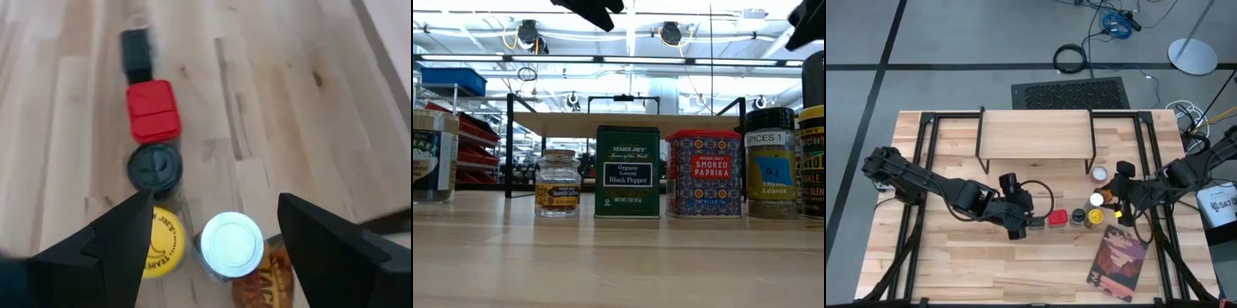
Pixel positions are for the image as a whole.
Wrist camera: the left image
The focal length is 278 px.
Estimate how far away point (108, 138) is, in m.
0.341
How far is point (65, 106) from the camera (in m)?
0.358
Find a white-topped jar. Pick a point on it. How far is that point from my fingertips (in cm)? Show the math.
Where the fingertips would meet: at (217, 202), depth ≈ 10.9 cm
White-topped jar: at (232, 244), depth ≈ 19.3 cm
Forward = object depth − fingertip depth = 19.3 − 10.9 = 8.4 cm
Right of the fingertips ≈ 1.8 cm
Down from the fingertips ≈ 4.4 cm
Total distance = √(forward² + right² + down²) = √(8.4² + 1.8² + 4.4²) = 9.7 cm
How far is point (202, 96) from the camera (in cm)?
37.0
